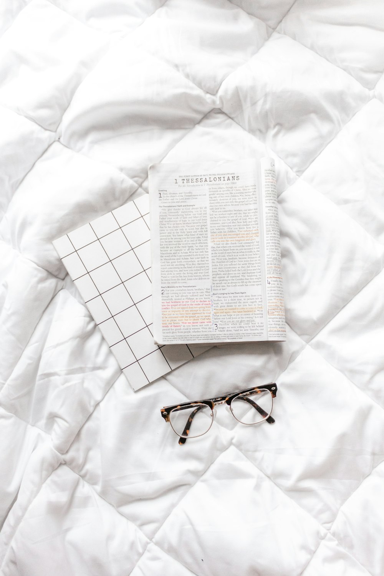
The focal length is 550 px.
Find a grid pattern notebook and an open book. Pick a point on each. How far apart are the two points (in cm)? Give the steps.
Grid pattern notebook: at (122, 289), depth ≈ 67.2 cm
Open book: at (216, 253), depth ≈ 67.0 cm
Gap across the image ≈ 12.5 cm
Depth gap = 67.2 − 67.0 = 0.2 cm
Straight-line distance = √(gap across the image² + depth gap²) = √(12.5² + 0.2²) = 12.5 cm
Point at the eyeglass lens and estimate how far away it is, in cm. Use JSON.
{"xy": [191, 420], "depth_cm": 63.4}
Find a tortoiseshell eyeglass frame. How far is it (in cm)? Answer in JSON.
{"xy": [218, 401], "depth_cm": 63.8}
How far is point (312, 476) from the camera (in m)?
0.619
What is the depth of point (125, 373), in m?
0.650
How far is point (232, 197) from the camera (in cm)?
68.1
